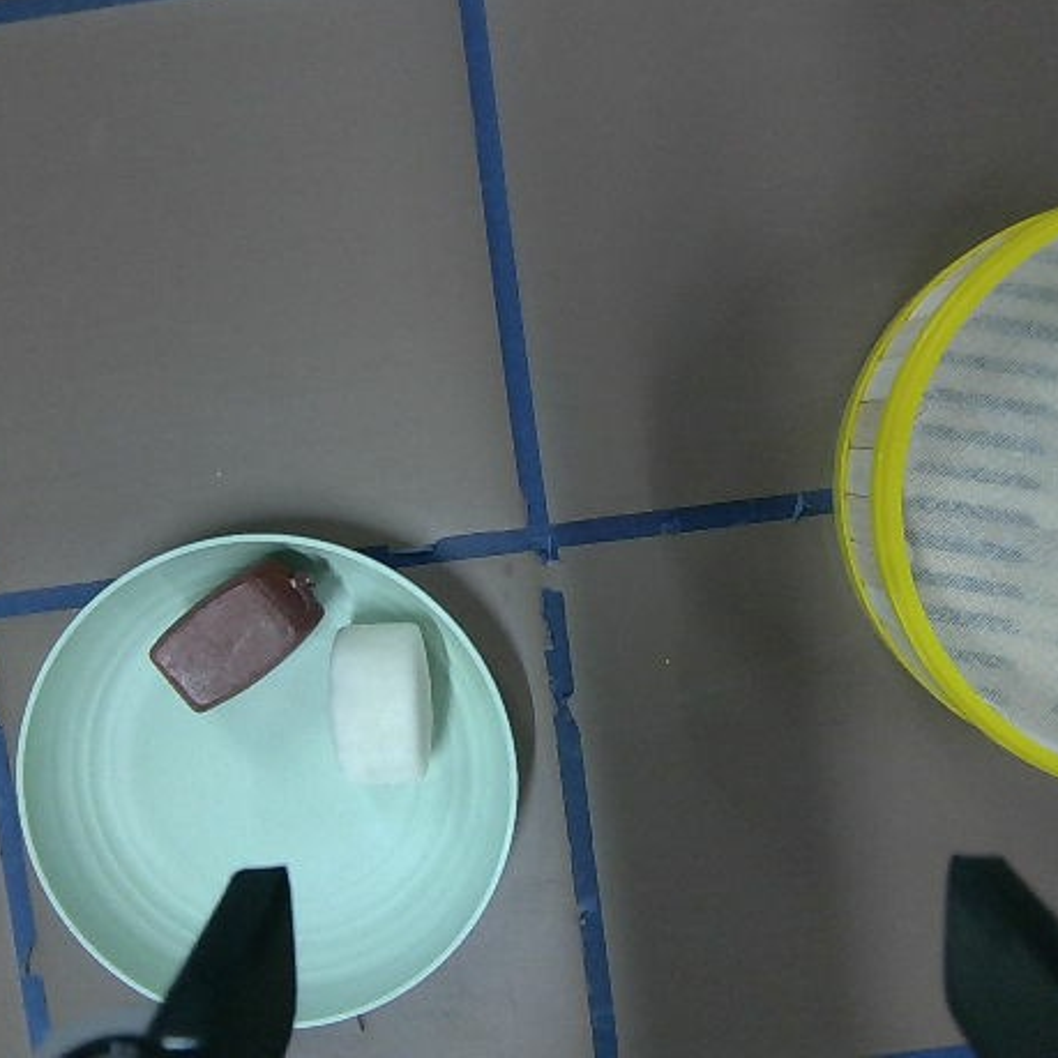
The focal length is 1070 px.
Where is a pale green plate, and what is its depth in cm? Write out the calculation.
Location: (150, 798)
Opposite edges: (24, 729), (511, 820)
Size in pixels = √((511 - 24)² + (820 - 729)²) = 495 px
True size ≈ 20.0 cm
Depth = focal length × true size / size in pixels = 1070 × 20.0 / 495 = 43.2 cm
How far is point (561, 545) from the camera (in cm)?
44.4
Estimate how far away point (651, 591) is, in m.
0.444
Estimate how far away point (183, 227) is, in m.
0.441
